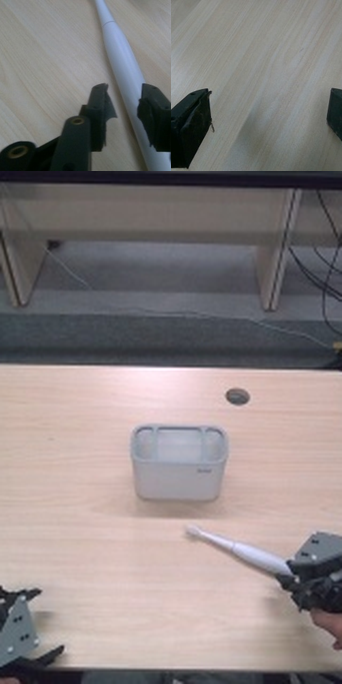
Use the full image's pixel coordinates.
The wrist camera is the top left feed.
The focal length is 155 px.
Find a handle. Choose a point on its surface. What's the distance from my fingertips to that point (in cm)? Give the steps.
Where the fingertips would meet: pixel (121, 94), depth ≈ 11.2 cm
Handle: pixel (122, 60), depth ≈ 14.2 cm
Forward = object depth - fingertip depth = 14.2 - 11.2 = 3.0 cm
Right of the fingertips ≈ 0.3 cm
Down from the fingertips ≈ -3.0 cm
Distance = √(forward² + right² + down²) = √(3.0² + 0.3² + (-3.0)²) = 4.3 cm
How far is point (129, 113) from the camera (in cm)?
13.1
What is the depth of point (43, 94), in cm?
14.7
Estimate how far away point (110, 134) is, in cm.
14.3
